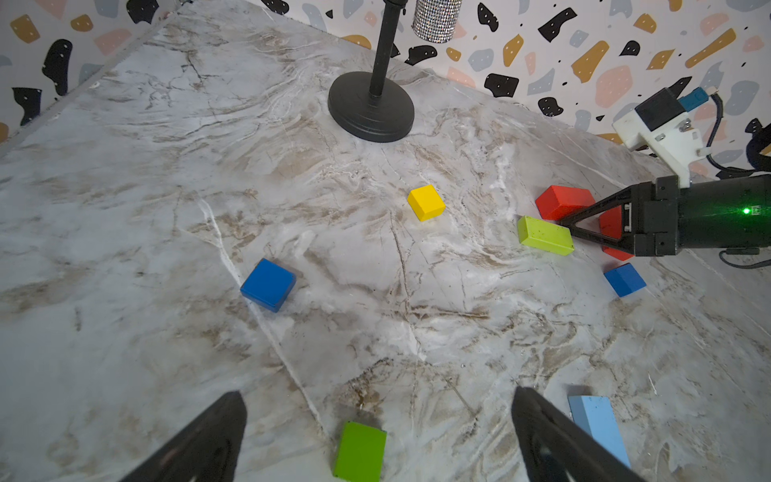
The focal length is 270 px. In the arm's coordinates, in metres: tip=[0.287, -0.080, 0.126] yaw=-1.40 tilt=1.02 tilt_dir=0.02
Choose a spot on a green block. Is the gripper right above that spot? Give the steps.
Green block: at (360, 451)
Where the gripper would land: (337, 419)
Gap right in the picture ≈ 0.014 m
Gap up in the picture ≈ -0.017 m
Picture right, in the arm's axes = (cos(yaw), sin(yaw)) = (cos(-1.40), sin(-1.40)) = (0.170, -0.985)
Picture up, in the arm's axes = (-sin(yaw), cos(yaw)) = (0.985, 0.170)
Move = gap right × picture right + gap up × picture up = 0.014 × (0.170, -0.985) + (-0.017) × (0.985, 0.170) = (-0.014, -0.017) m
New position = tip + move = (0.287, -0.080) + (-0.014, -0.017) = (0.273, -0.097) m
Distance to move = √((-0.014)² + (-0.017)²) = 0.022 m
Lined up (within 0.02 m)? 0.022 ≥ 0.02, so no
